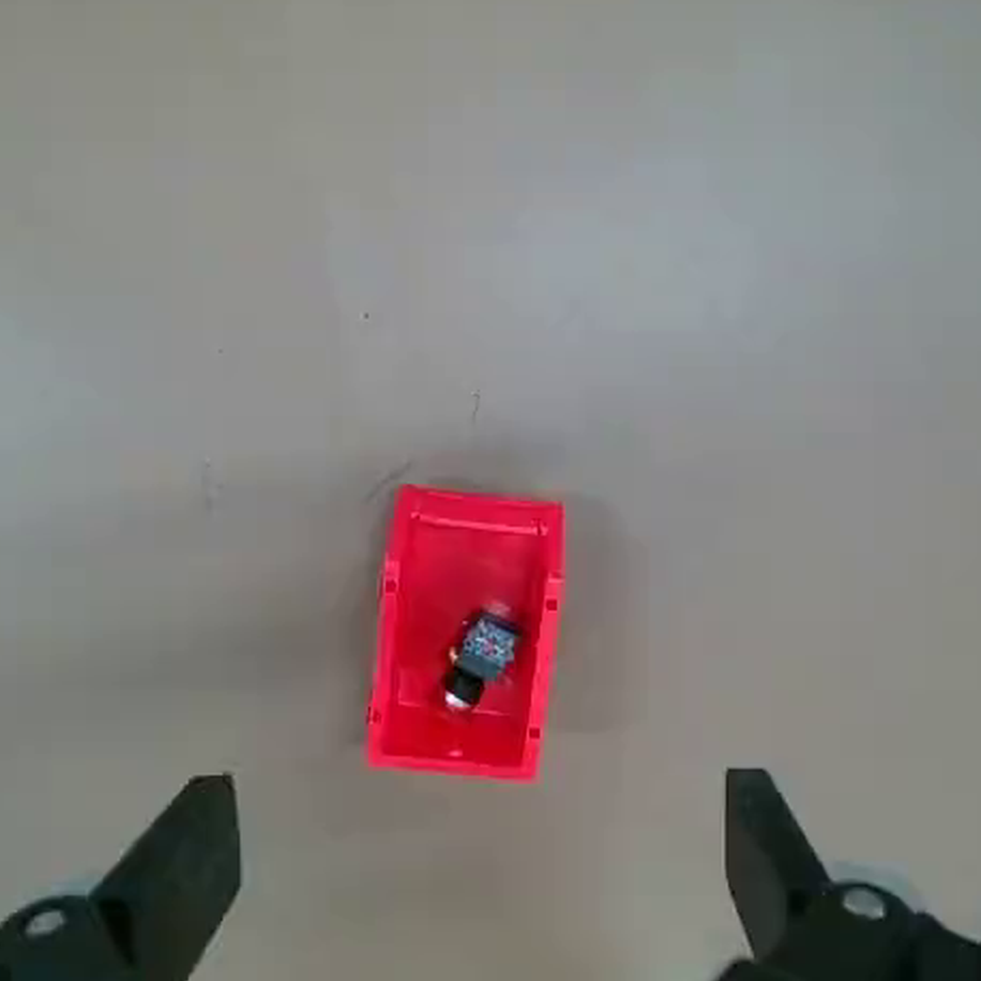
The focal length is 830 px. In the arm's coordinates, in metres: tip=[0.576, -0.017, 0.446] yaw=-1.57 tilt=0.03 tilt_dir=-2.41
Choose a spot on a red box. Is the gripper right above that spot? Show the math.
Red box: pixel (468, 553)
Spot straight below the gripper: (513, 481)
Gap right in the image ≈ -0.033 m
Gap up in the image ≈ -0.049 m
Image right, in the arm's axes = (cos(yaw), sin(yaw)) = (cos(-1.57), sin(-1.57)) = (0.001, -1.000)
Image up, in the arm's axes = (-sin(yaw), cos(yaw)) = (1.000, 0.001)
Move = gap right × image right + gap up × image up = -0.033 × (0.001, -1.000) + (-0.049) × (1.000, 0.001) = (-0.049, 0.033) m
Goal = tip + move = (0.576, -0.017) + (-0.049, 0.033) = (0.527, 0.016) m
Distance to move = √((-0.049)² + 0.033²) = 0.059 m
Lined up (within 0.02 m)? 0.059 ≥ 0.02, so no
